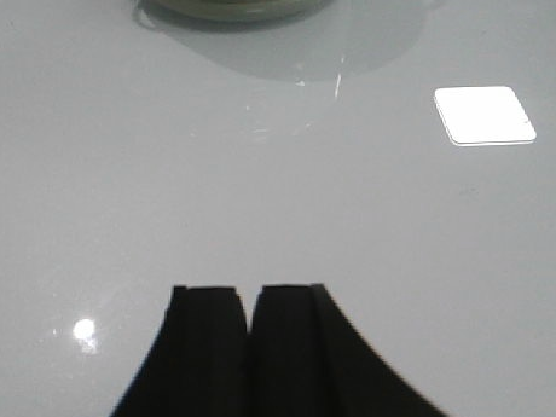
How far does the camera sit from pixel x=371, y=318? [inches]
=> Roughly 14.6 inches.
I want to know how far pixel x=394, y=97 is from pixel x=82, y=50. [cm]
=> Straight line: 29.8 centimeters.
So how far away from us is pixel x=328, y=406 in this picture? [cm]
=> That's 8.8 centimeters.
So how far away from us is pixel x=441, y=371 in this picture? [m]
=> Depth: 0.350 meters.
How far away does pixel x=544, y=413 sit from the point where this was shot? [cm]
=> Close to 33.7 centimeters.
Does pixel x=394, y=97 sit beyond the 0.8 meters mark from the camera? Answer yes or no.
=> No.
